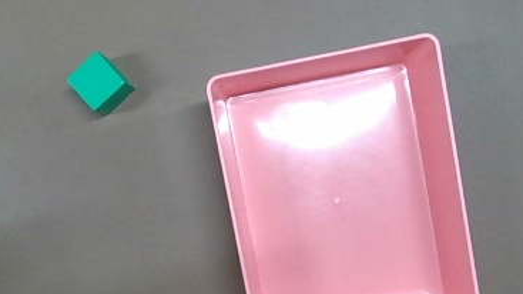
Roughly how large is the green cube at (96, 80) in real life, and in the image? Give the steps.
True size ~ 5.7 cm
Opposite edges: (81, 64), (117, 103)
Size in pixels = sqrt((117 - 81)**2 + (103 - 64)**2) = 53 px
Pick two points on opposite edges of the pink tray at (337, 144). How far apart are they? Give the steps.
True size ~ 25.2 cm
Opposite edges: (235, 228), (460, 183)
Size in pixels = sqrt((460 - 235)**2 + (228 - 183)**2) = 229 px
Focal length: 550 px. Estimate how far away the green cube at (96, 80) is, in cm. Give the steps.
Distance = focal length * true size / size in pixels = 550 * 5.7 / 53 = 59.2 cm
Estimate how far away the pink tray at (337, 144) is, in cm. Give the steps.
Distance = focal length * true size / size in pixels = 550 * 25.2 / 229 = 60.5 cm
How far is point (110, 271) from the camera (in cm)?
69.2
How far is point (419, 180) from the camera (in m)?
0.662
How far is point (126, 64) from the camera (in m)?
0.665
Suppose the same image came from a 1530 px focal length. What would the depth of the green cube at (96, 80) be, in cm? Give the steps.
Distance = focal length * true size / size in pixels = 1530 * 5.7 / 53 = 164.5 cm
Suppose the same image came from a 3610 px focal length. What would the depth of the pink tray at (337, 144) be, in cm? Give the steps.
Distance = focal length * true size / size in pixels = 3610 * 25.2 / 229 = 397.3 cm
